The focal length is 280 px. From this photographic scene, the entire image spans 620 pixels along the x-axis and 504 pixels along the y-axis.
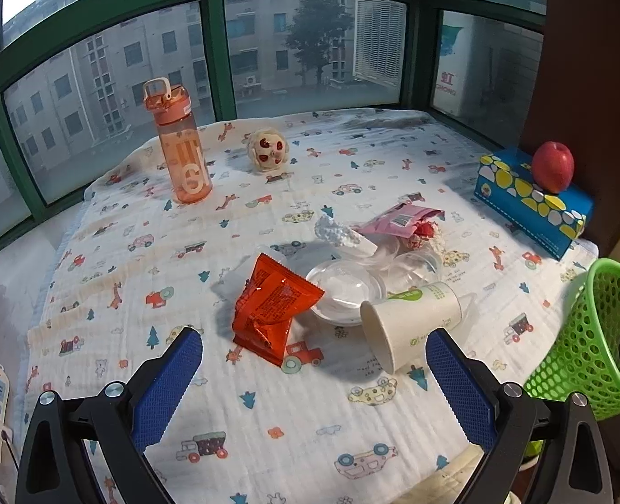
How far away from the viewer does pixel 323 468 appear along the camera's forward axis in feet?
0.622

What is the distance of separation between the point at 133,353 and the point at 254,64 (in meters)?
0.668

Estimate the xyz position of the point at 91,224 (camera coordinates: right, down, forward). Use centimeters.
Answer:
(-46.5, -5.9, 45.5)

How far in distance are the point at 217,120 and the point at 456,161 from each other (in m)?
0.599

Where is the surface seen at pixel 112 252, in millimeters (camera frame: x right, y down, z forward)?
(-343, 0, 396)

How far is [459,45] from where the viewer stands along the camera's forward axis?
0.730 meters

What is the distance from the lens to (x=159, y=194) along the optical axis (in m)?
0.505

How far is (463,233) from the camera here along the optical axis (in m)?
0.393

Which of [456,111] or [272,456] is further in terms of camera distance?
[456,111]

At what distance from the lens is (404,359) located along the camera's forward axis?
0.728 ft

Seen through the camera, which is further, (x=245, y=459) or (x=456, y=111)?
(x=456, y=111)

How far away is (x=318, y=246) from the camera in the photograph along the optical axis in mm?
387

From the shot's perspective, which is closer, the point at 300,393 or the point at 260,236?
the point at 300,393

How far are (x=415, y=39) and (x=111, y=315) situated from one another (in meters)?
1.018

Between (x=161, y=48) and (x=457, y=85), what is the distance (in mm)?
1030

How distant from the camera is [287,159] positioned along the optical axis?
0.572 m

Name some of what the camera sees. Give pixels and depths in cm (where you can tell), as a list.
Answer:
- orange water bottle (179,146)
- green mesh basket (592,344)
- orange snack wrapper (274,308): 27.5 cm
- blue box (534,200): 33.7 cm
- tipped paper cup (412,319): 22.2 cm
- pink wrapper (396,222): 34.3 cm

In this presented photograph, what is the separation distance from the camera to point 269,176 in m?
0.526
